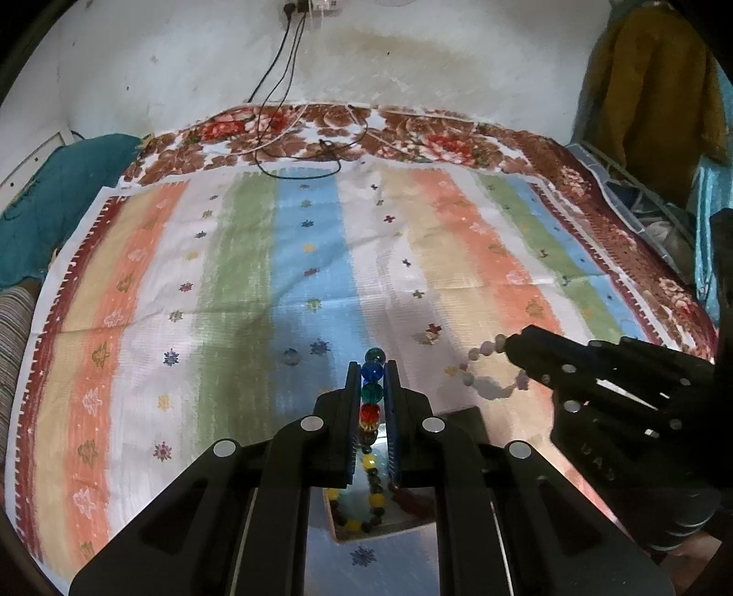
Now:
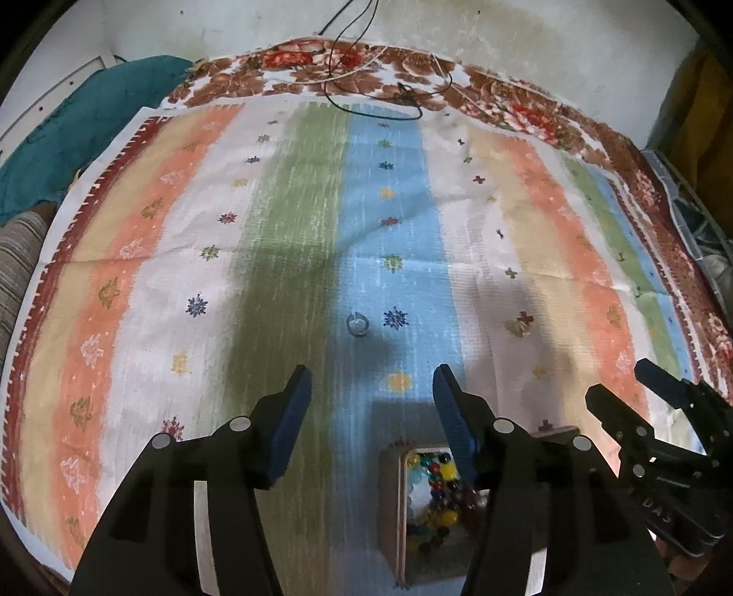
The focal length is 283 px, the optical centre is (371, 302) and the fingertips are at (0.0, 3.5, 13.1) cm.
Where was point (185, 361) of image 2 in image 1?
[167, 399]
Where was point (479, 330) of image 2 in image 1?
[390, 345]
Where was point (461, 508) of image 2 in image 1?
[391, 490]
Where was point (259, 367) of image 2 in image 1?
[222, 397]
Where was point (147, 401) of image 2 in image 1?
[142, 435]
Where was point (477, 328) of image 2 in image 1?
[388, 344]
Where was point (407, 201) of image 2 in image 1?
[325, 251]
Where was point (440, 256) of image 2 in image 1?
[353, 293]
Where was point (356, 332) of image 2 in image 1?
[290, 362]
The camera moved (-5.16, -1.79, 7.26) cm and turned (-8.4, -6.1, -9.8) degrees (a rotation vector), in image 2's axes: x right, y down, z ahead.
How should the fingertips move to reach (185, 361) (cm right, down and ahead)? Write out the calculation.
Same point in image 1: (167, 399)
Lens distortion: too large to triangulate
Depth by eye ~ 20.1 cm
Right of the camera ~ -16.0 cm
Down from the camera ~ 5.0 cm
From the fingertips = (right, down, depth) - fingertips = (-16.0, 5.0, 20.1) - (0.0, 3.5, 13.1) = (-16.0, 1.5, 7.0) cm
Between the fingers? no
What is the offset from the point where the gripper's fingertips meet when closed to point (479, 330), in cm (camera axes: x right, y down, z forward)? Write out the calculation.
Same point in image 1: (390, 345)
Lens distortion: too large to triangulate
Depth by eye ~ 25.7 cm
Right of the camera ~ 10.5 cm
Down from the camera ~ 2.7 cm
From the fingertips = (right, down, depth) - fingertips = (10.5, 2.7, 25.7) - (0.0, 3.5, 13.1) = (10.5, -0.8, 12.6) cm
Between the fingers? no
